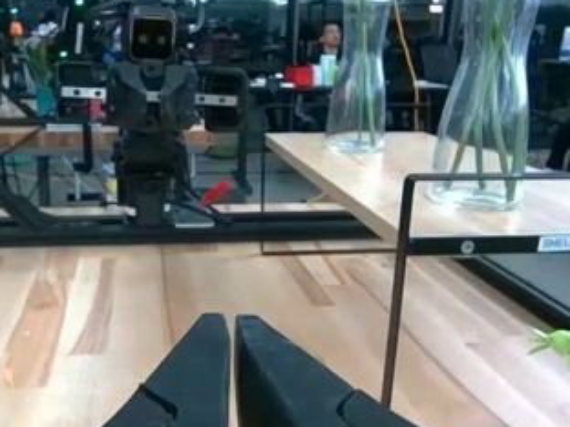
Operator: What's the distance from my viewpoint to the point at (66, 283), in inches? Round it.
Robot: 24 in
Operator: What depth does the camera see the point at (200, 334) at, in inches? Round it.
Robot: 4 in
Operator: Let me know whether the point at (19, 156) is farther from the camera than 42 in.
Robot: Yes
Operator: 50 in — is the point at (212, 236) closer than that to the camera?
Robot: Yes
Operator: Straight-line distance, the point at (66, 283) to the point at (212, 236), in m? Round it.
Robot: 0.21 m
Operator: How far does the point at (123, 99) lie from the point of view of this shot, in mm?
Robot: 548 mm
